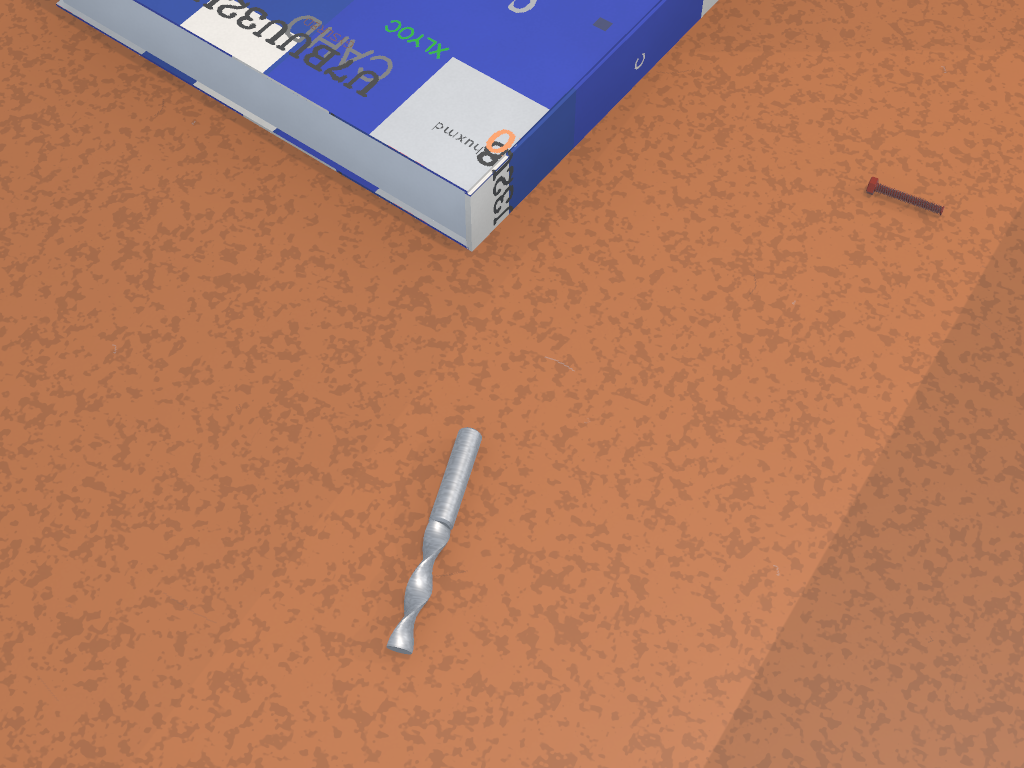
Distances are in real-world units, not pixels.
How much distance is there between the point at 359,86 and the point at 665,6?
0.098 metres

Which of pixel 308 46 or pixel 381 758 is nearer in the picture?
pixel 381 758

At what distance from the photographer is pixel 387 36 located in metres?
0.485

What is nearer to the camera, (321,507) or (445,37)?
(321,507)

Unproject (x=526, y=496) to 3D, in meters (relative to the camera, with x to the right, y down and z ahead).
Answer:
(0.004, 0.029, 0.426)

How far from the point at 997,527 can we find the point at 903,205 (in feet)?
0.355

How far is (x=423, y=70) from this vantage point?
0.477m

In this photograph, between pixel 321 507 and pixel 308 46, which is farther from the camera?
pixel 308 46

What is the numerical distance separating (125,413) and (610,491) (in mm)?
131

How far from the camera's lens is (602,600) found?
0.409m

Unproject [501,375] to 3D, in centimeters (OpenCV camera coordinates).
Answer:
(-0.3, -0.2, 44.7)

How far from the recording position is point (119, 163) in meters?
0.491

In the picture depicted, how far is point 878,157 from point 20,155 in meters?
0.257

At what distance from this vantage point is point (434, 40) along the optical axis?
1.588 ft

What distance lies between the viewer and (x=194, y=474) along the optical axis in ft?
1.409

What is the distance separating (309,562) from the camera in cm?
41.5

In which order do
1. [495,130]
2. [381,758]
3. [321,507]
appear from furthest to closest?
[495,130]
[321,507]
[381,758]

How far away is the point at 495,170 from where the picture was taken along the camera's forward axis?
45.7cm

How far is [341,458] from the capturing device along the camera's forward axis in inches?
17.02

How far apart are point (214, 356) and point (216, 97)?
3.82 inches

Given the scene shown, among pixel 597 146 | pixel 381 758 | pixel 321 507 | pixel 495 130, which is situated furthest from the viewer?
pixel 597 146

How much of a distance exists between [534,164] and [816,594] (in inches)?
5.93

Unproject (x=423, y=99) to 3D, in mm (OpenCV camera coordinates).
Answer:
(-25, -81, 470)
